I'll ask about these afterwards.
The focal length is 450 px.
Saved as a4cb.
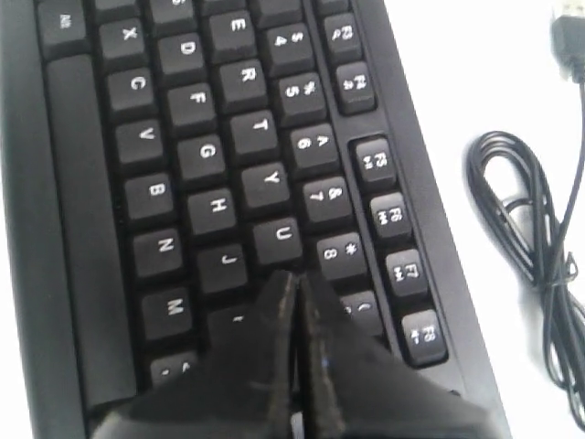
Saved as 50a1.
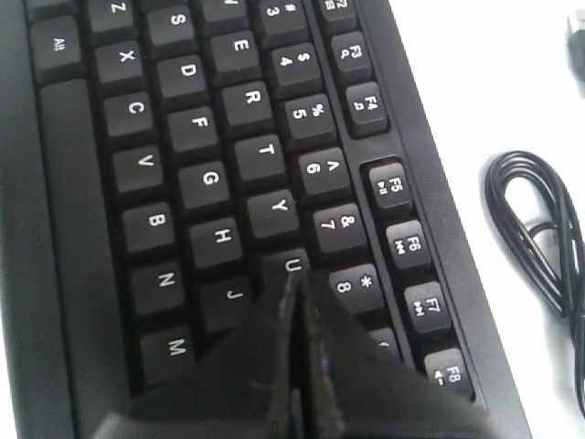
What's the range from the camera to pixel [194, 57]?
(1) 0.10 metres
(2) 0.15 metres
(2) 0.15 metres
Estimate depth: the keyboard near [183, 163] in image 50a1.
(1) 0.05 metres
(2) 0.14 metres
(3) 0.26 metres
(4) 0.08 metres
(2) 0.14 metres
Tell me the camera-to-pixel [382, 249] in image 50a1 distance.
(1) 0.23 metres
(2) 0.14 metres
(2) 0.14 metres
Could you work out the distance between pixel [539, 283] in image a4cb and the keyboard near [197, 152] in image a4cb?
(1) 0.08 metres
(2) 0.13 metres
(2) 0.13 metres
